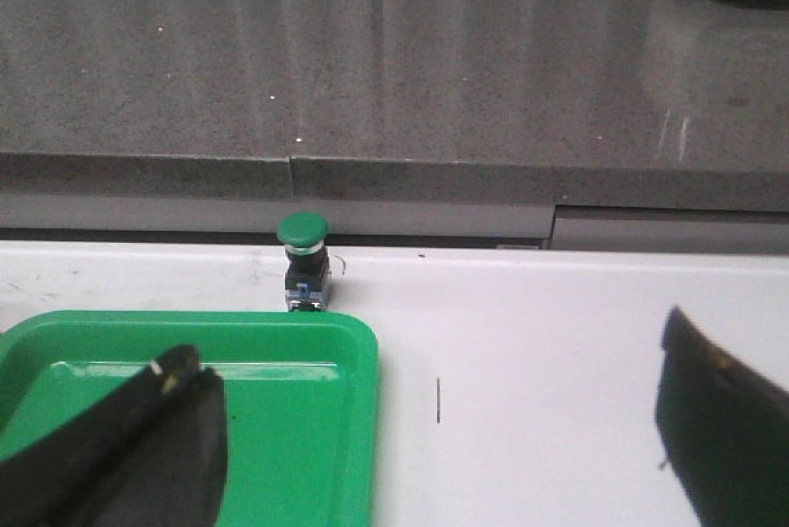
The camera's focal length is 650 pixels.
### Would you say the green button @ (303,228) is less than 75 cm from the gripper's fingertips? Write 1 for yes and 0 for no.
1

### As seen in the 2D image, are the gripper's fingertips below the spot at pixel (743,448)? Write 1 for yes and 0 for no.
0

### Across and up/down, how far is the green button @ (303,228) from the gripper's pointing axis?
left: 9.4 cm and down: 11.5 cm

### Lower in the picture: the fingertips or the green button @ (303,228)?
the fingertips

